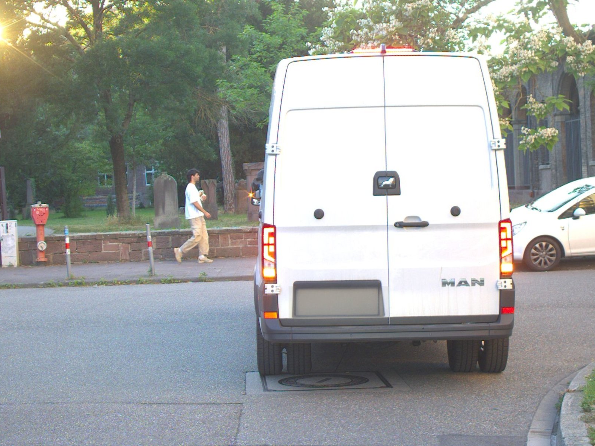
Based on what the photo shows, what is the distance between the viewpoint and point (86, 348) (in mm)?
12740

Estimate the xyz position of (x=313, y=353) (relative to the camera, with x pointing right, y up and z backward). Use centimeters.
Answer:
(13, -104, -1023)

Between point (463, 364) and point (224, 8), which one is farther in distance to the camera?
point (224, 8)

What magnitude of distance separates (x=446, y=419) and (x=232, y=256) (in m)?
17.3

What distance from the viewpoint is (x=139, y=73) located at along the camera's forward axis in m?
40.2

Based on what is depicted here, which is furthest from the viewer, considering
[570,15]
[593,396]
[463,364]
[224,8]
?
[224,8]

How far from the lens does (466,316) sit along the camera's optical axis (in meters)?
9.40

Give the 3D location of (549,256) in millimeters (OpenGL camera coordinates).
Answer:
(4293, -563, -21802)

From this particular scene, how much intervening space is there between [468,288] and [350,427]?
159 centimetres

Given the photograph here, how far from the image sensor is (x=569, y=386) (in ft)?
33.3

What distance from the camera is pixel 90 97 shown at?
41.7 meters

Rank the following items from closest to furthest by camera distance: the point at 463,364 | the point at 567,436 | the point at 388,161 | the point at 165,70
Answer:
the point at 567,436 → the point at 388,161 → the point at 463,364 → the point at 165,70

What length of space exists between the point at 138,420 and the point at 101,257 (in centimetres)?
1757

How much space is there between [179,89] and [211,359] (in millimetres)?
29854

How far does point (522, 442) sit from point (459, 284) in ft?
5.80

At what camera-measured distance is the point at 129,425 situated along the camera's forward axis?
8.50m

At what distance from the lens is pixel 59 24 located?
4220 cm

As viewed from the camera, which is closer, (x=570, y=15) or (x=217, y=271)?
(x=217, y=271)

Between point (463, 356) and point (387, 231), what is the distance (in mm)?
1674

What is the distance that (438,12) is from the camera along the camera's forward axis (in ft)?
75.0

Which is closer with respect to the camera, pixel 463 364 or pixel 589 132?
pixel 463 364

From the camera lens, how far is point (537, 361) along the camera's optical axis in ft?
37.4

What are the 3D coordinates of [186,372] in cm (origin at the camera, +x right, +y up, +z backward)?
(-95, -126, -1082)
